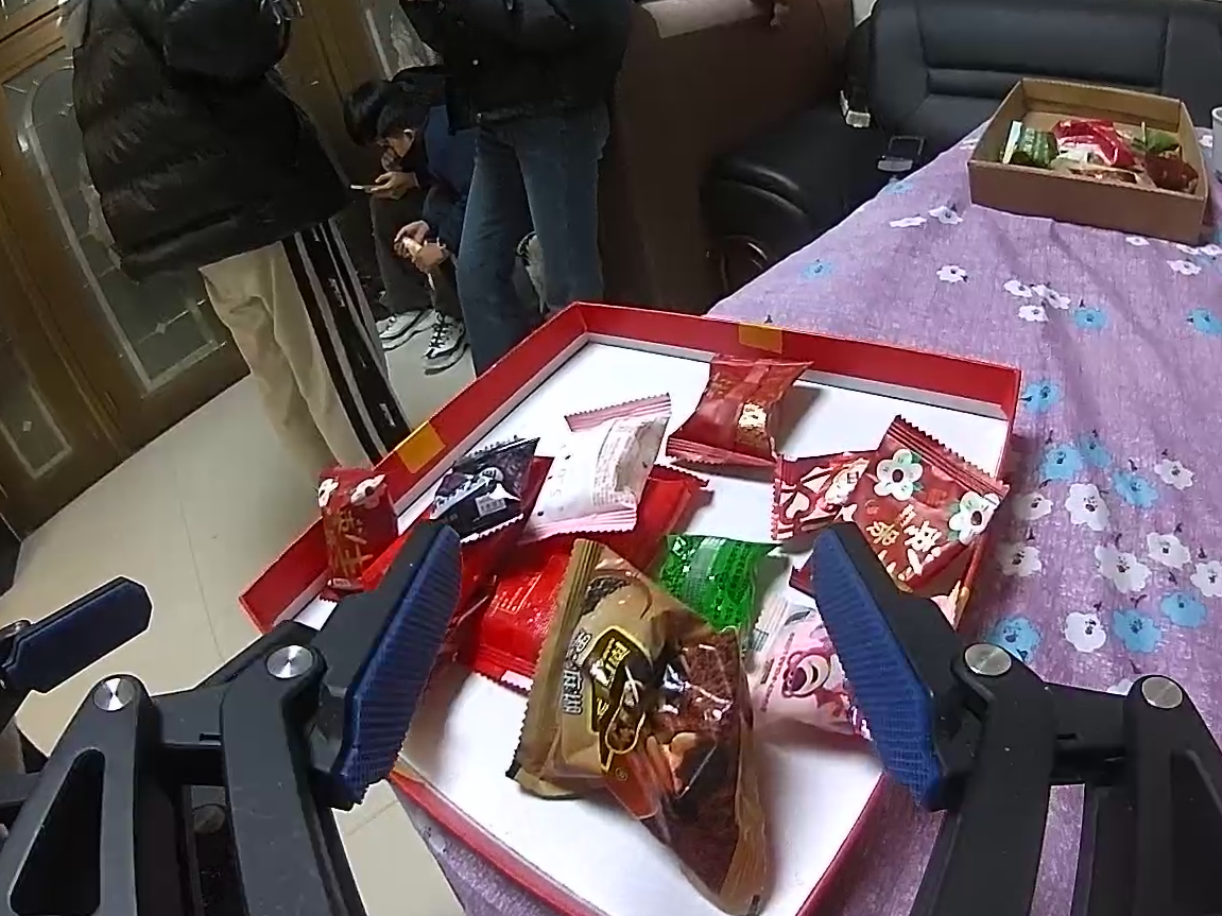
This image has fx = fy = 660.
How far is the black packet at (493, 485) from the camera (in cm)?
26.4
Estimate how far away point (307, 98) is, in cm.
251.8
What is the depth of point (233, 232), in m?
0.918
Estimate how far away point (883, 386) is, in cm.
29.9
